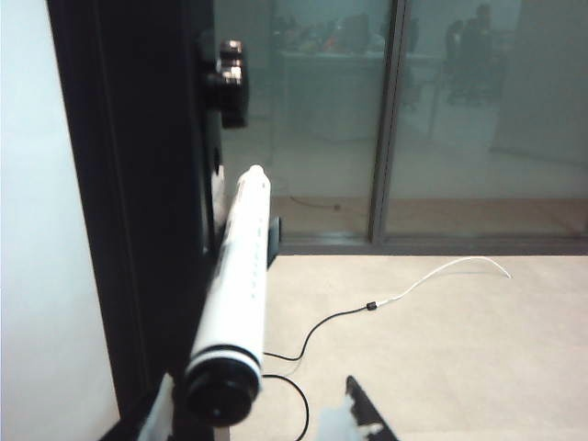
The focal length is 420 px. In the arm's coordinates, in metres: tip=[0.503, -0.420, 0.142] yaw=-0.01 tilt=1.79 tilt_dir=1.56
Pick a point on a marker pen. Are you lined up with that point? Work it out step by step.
Marker pen: at (237, 277)
Spot straight below the gripper: (260, 381)
Error right in the image ≈ -0.007 m
Error up in the image ≈ 0.018 m
Image right, in the arm's axes = (cos(yaw), sin(yaw)) = (cos(-0.01), sin(-0.01)) = (1.000, -0.010)
Image up, in the arm's axes = (-sin(yaw), cos(yaw)) = (0.010, 1.000)
Move = error right × image right + error up × image up = -0.007 × (1.000, -0.010) + 0.018 × (0.010, 1.000) = (-0.007, 0.018) m
New position = tip + move = (0.503, -0.420) + (-0.007, 0.018) = (0.496, -0.402) m
Distance to move = √((-0.007)² + 0.018²) = 0.019 m
Lined up (within 0.02 m)? 0.019 < 0.02, so yes
